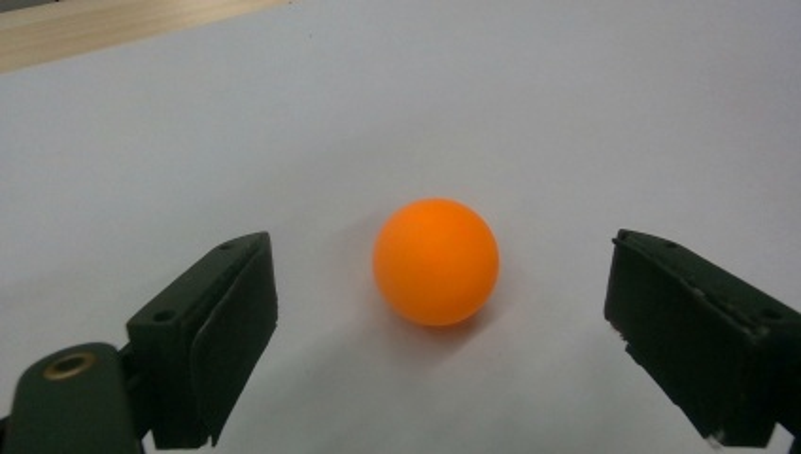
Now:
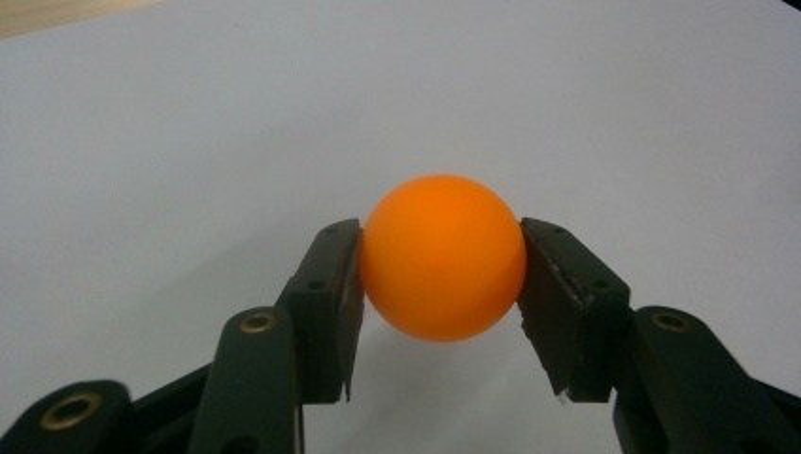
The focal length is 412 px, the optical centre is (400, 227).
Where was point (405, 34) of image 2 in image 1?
[483, 45]
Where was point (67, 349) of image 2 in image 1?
hidden
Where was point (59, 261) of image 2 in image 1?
[120, 271]
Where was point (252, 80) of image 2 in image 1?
[323, 90]
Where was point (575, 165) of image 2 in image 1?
[683, 189]
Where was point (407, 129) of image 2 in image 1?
[487, 144]
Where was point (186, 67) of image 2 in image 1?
[258, 76]
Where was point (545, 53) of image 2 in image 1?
[639, 65]
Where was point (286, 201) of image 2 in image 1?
[355, 217]
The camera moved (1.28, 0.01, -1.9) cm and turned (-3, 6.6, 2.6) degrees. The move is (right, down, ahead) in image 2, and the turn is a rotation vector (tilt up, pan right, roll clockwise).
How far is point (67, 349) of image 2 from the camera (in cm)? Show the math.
In image 1: hidden, so can't triangulate
Depth by eye: about 13.7 cm
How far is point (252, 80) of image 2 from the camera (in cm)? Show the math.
In image 1: (323, 90)
Lens distortion: small
Corrected for the turn = (323, 90) rotated by (3, -6.6, -2.6) degrees = (264, 66)
Parallax in y = 66 - 80 = -14 px
Pixels from centre = 66 - 227 = -161 px
Depth = (focal length * move down - pixels from centre * move ahead) / parallax = (412 * 0.01 - (-161) * (-1.9)) / (-14) = (4.12 - 305.9) / (-14) = -301.78 / (-14) = 21.6 cm
